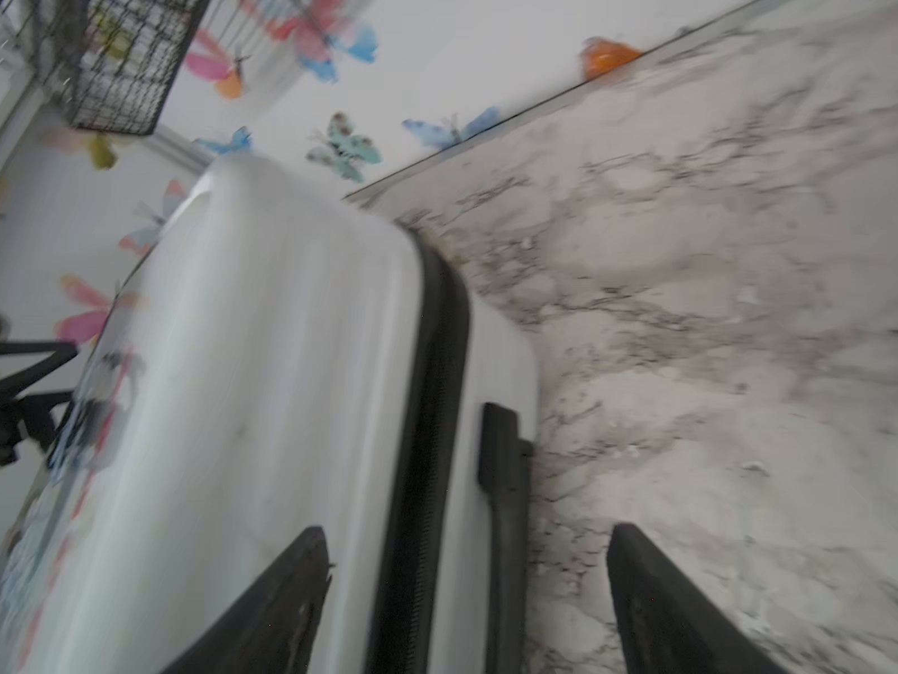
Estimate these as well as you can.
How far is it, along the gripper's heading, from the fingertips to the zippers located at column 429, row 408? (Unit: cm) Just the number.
9.4
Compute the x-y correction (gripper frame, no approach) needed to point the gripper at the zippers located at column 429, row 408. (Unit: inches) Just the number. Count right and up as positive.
-0.6, -1.1
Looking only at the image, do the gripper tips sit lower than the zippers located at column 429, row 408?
yes
